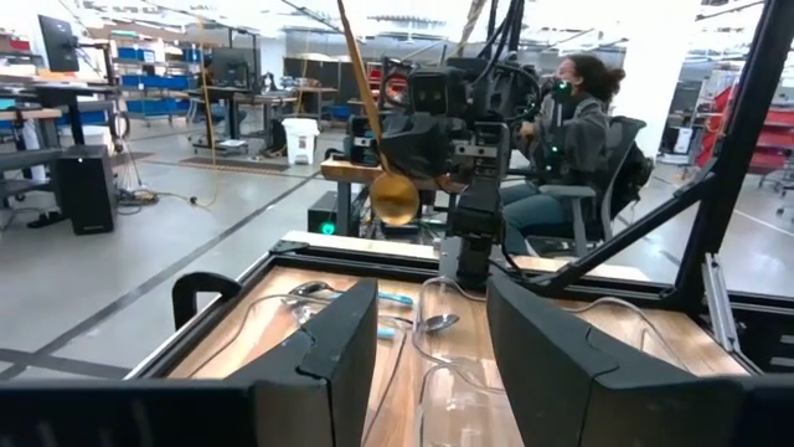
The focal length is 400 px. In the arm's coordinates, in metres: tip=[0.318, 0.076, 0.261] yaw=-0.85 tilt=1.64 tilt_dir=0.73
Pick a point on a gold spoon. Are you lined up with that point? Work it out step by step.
Gold spoon: pixel (396, 196)
Spot straight below the gripper: below the image
Offset right in the image ~ -0.012 m
Offset up in the image ~ 0.288 m
Image right, in the arm's axes = (cos(yaw), sin(yaw)) = (cos(-0.85), sin(-0.85)) = (0.660, -0.751)
Image up, in the arm's axes = (-sin(yaw), cos(yaw)) = (0.751, 0.660)
Move = offset right * image right + offset up * image up = -0.012 * (0.660, -0.751) + 0.288 * (0.751, 0.660) = (0.208, 0.199) m
New position = tip + move = (0.318, 0.076) + (0.208, 0.199) = (0.526, 0.275) m
Distance to move = sqrt(0.208**2 + 0.199**2) = 0.288 m
Lined up (within 0.02 m)? 0.288 >= 0.02, so no
